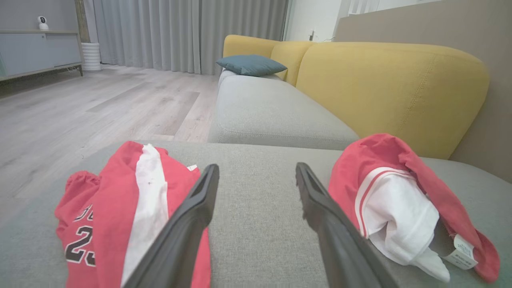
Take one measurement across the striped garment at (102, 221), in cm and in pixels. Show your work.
Physical span ≈ 18.9 cm
Endpoints: (68, 270), (155, 147)
Span in pixels = sqrt((155 - 68)^2 + (270 - 147)^2) = 151 px
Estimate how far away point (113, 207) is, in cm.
18.8
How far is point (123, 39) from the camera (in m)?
3.08
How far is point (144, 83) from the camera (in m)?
2.34
